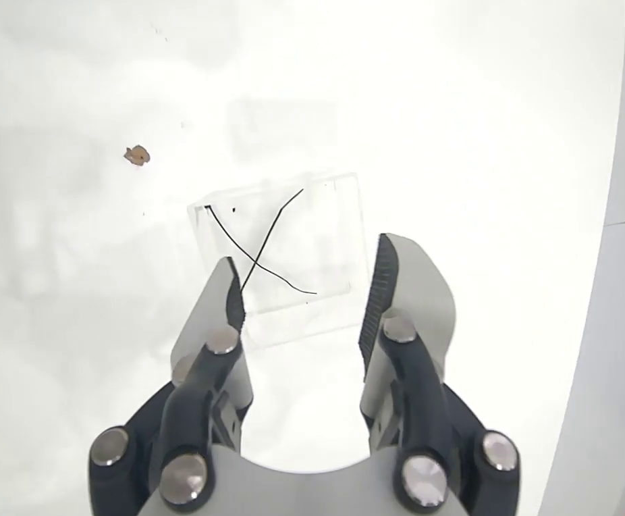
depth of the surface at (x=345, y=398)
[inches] Looking through the camera, the surface at (x=345, y=398) is about 10.7 in away.
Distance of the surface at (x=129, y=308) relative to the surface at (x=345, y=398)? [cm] The Euclidean distance from the surface at (x=345, y=398) to the surface at (x=129, y=308) measures 17.6 cm.
